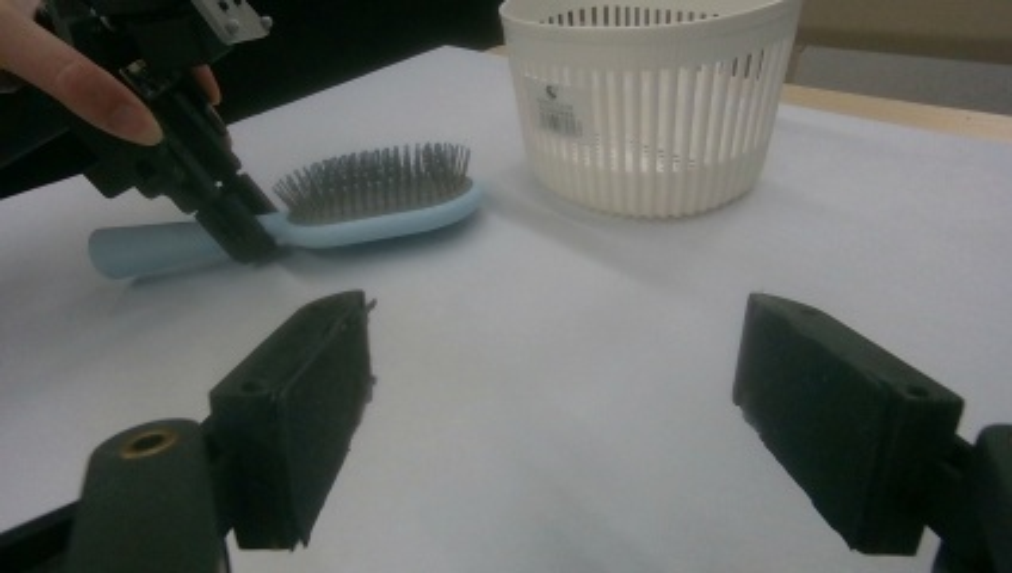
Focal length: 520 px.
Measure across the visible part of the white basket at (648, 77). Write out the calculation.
Physical span ≈ 13.3 cm
Opposite edges: (519, 108), (774, 108)
Span in the image = 774 - 519 = 255 px
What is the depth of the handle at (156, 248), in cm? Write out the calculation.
Physical span ≈ 2.7 cm
Opposite edges: (155, 224), (158, 272)
Span in the image = sqrt((158 - 155)^2 + (272 - 224)^2) = 48 px
Depth = focal length * physical span / span in the image = 520 * 2.7 / 48 = 29.2 cm
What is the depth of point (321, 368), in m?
0.073
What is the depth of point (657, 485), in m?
0.169
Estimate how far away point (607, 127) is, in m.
0.260
